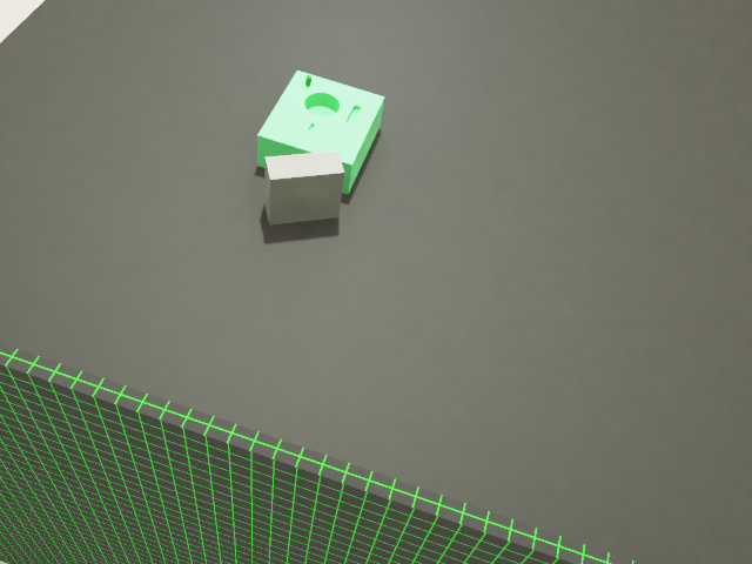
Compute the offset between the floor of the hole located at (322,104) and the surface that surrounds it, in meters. 0.021 m
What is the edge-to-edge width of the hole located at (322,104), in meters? 0.050 m
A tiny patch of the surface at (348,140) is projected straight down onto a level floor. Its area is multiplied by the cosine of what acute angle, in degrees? 0 degrees
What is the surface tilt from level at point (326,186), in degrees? 90 degrees
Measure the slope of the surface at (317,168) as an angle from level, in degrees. 1 degree
